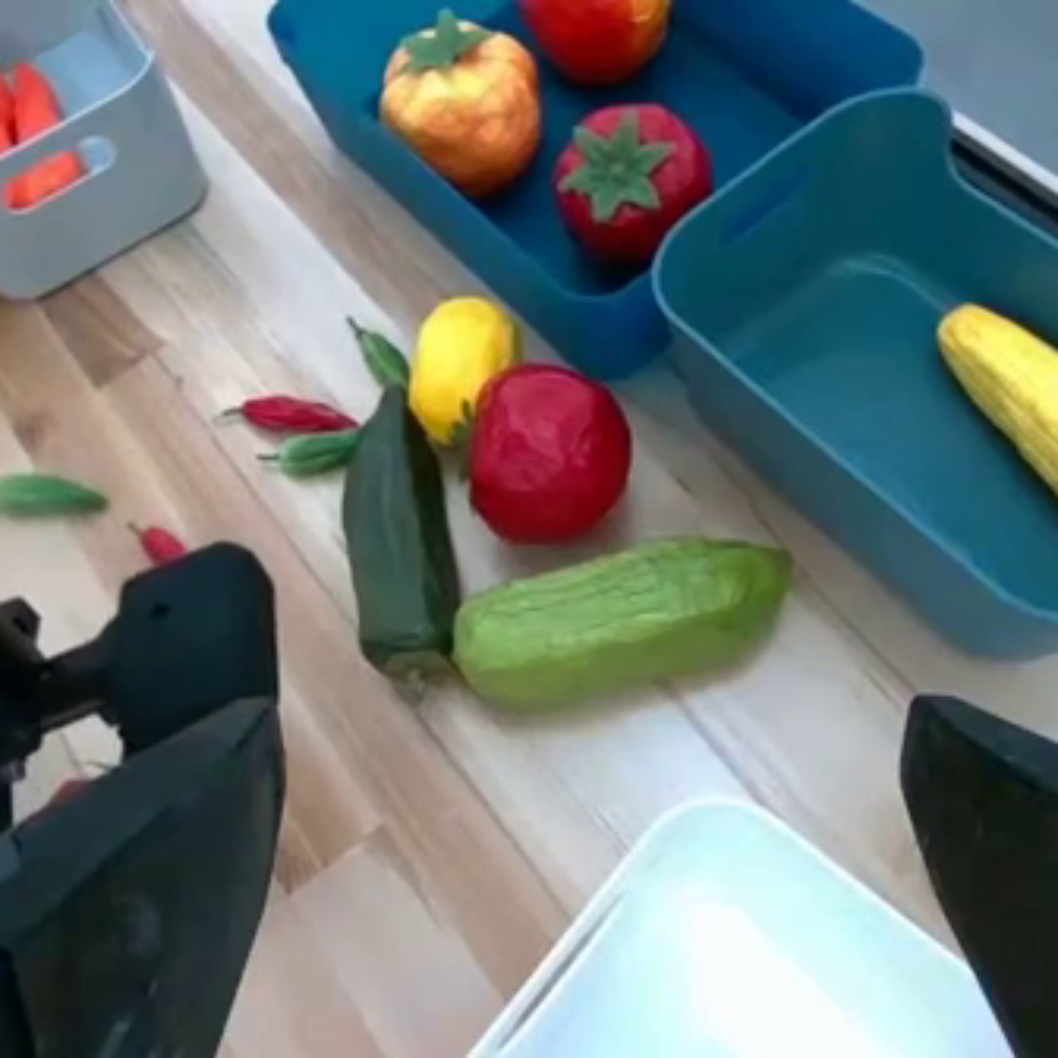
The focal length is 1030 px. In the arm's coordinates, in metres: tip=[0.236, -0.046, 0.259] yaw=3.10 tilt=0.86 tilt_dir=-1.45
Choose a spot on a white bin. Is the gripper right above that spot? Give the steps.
White bin: at (744, 977)
Going straight down, the gripper lands at: (684, 998)
Gap right in the picture ≈ 0.020 m
Gap up in the picture ≈ 0.007 m
Picture right, in the arm's axes = (cos(yaw), sin(yaw)) = (cos(3.10), sin(3.10)) = (-0.999, 0.042)
Picture up, in the arm's axes = (-sin(yaw), cos(yaw)) = (-0.042, -0.999)
Move = gap right × picture right + gap up × picture up = 0.020 × (-0.999, 0.042) + 0.007 × (-0.042, -0.999) = (-0.020, -0.006) m
New position = tip + move = (0.236, -0.046) + (-0.020, -0.006) = (0.216, -0.052) m
Length of the move = √((-0.020)² + (-0.006)²) = 0.021 m
Lined up (within 0.02 m)? 0.021 ≥ 0.02, so no
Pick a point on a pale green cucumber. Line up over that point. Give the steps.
Pale green cucumber: at (621, 615)
Going straight down, the gripper lands at: (684, 998)
Gap right in the picture ≈ -0.011 m
Gap up in the picture ≈ 0.122 m
Picture right, in the arm's axes = (cos(yaw), sin(yaw)) = (cos(3.10), sin(3.10)) = (-0.999, 0.042)
Picture up, in the arm's axes = (-sin(yaw), cos(yaw)) = (-0.042, -0.999)
Move = gap right × picture right + gap up × picture up = -0.011 × (-0.999, 0.042) + 0.122 × (-0.042, -0.999) = (0.006, -0.122) m
New position = tip + move = (0.236, -0.046) + (0.006, -0.122) = (0.242, -0.168) m
Length of the move = √(0.006² + (-0.122)²) = 0.122 m
Lined up before moving (within 0.02 m)? 0.122 ≥ 0.02, so no
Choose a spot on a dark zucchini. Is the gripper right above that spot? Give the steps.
Dark zucchini: at (398, 543)
Going straight down, the gripper lands at: (684, 998)
Gap right in the picture ≈ -0.096 m
Gap up in the picture ≈ 0.163 m
Picture right, in the arm's axes = (cos(yaw), sin(yaw)) = (cos(3.10), sin(3.10)) = (-0.999, 0.042)
Picture up, in the arm's axes = (-sin(yaw), cos(yaw)) = (-0.042, -0.999)
Move = gap right × picture right + gap up × picture up = -0.096 × (-0.999, 0.042) + 0.163 × (-0.042, -0.999) = (0.089, -0.167) m
New position = tip + move = (0.236, -0.046) + (0.089, -0.167) = (0.325, -0.213) m
Length of the move = √(0.089² + (-0.167)²) = 0.189 m
Lined up (within 0.02 m)? 0.189 ≥ 0.02, so no
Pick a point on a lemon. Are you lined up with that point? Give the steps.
Lemon: at (464, 357)
Going straight down, the gripper lands at: (684, 998)
Gap right in the picture ≈ -0.067 m
Gap up in the picture ≈ 0.236 m
Picture right, in the arm's axes = (cos(yaw), sin(yaw)) = (cos(3.10), sin(3.10)) = (-0.999, 0.042)
Picture up, in the arm's axes = (-sin(yaw), cos(yaw)) = (-0.042, -0.999)
Move = gap right × picture right + gap up × picture up = -0.067 × (-0.999, 0.042) + 0.236 × (-0.042, -0.999) = (0.057, -0.239) m
New position = tip + move = (0.236, -0.046) + (0.057, -0.239) = (0.293, -0.285) m
Length of the move = √(0.057² + (-0.239)²) = 0.246 m
Lined up (within 0.02 m)? 0.246 ≥ 0.02, so no
